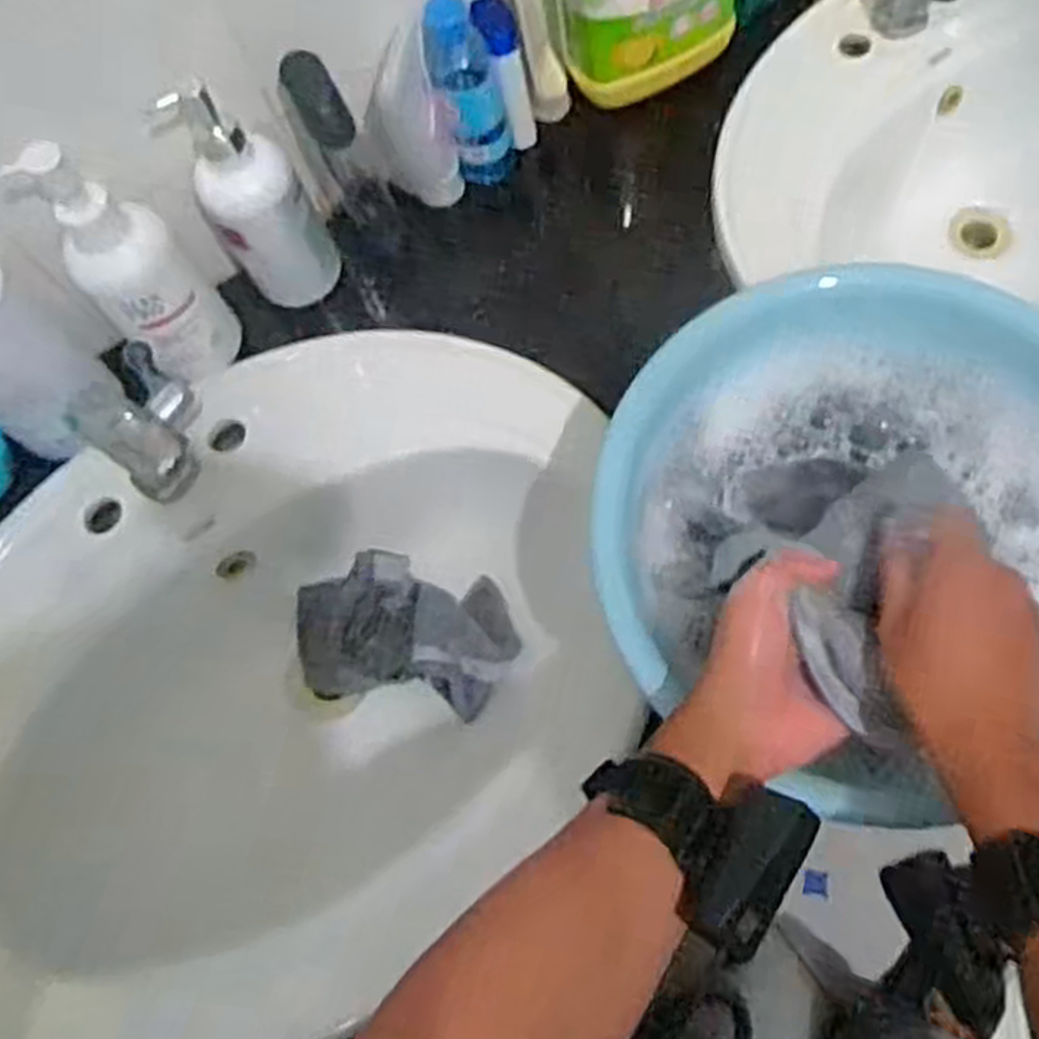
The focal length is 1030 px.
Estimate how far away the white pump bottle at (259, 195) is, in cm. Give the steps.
Edge pixels: (184, 84), (316, 305)
Real size: about 18.8 cm
Size in pixels = sqrt((316 - 184)^2 + (305 - 84)^2) = 257 px
Distance = focal length * real size / size in pixels = 1030 * 18.8 / 257 = 75.3 cm
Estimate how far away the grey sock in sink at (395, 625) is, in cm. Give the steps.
Edge pixels: (295, 635), (520, 636)
Real size: about 17.5 cm
Size in pixels = sqrt((520 - 295)^2 + (636 - 635)^2) = 225 px
Distance = focal length * real size / size in pixels = 1030 * 17.5 / 225 = 80.1 cm
